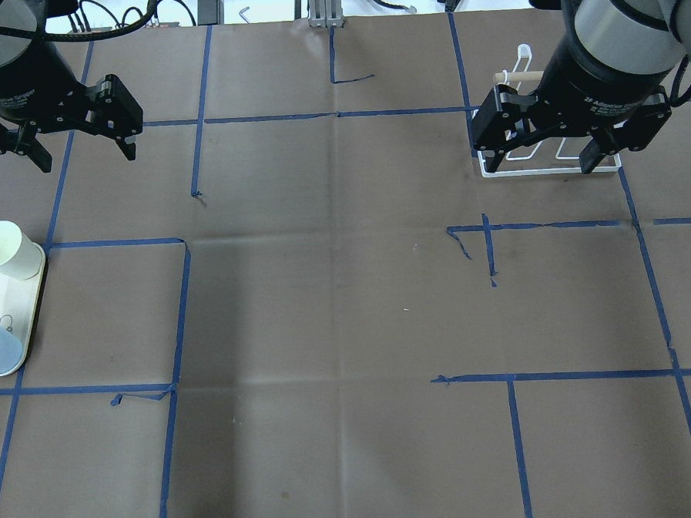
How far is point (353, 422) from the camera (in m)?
0.76
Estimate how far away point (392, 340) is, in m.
0.81
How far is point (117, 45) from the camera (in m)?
1.09
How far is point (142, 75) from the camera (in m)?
1.05
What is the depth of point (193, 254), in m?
0.88
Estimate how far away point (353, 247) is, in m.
0.87
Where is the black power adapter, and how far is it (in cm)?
(210, 2), 121.6 cm
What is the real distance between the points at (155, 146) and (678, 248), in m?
0.89
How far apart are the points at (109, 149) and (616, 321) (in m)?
0.90
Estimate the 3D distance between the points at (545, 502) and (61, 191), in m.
0.90
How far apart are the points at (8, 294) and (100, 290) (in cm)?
15.0
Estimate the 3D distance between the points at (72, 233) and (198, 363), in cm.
32.3
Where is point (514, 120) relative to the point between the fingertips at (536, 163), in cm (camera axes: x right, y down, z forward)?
-4.1, -2.9, -5.6
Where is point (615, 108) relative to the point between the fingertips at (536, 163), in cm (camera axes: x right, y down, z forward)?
0.0, -1.8, -14.2
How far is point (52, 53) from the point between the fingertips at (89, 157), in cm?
15.3
